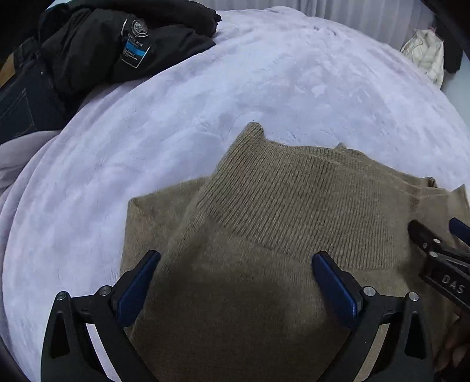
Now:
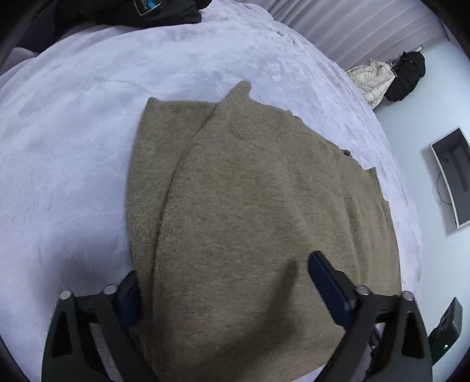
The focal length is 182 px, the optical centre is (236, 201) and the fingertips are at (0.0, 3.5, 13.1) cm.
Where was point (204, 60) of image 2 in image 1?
[212, 99]
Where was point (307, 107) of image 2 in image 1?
[371, 123]
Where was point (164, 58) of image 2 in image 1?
[164, 115]
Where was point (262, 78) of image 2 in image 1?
[295, 97]
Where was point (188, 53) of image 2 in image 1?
[194, 95]
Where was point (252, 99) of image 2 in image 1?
[278, 142]
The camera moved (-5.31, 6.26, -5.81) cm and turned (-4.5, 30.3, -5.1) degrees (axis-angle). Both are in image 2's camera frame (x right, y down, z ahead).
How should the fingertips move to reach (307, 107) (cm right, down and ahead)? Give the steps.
Match in image 1: (371, 123)
Lens distortion: too large to triangulate
Depth ≈ 25.1 cm
Right of the camera ≈ 11.7 cm
Down from the camera ≈ -15.3 cm
Offset = (right, down, depth) - fingertips = (11.7, -15.3, 25.1) - (0.0, 3.5, 13.1) = (11.7, -18.8, 12.0) cm
If I closed now, would that point be between the fingertips? no
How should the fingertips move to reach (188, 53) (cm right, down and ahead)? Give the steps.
Match in image 1: (194, 95)
Lens distortion: too large to triangulate
Depth ≈ 18.3 cm
Right of the camera ≈ -6.6 cm
Down from the camera ≈ -20.3 cm
Offset = (right, down, depth) - fingertips = (-6.6, -20.3, 18.3) - (0.0, 3.5, 13.1) = (-6.6, -23.8, 5.2) cm
If I closed now, would that point be between the fingertips? no
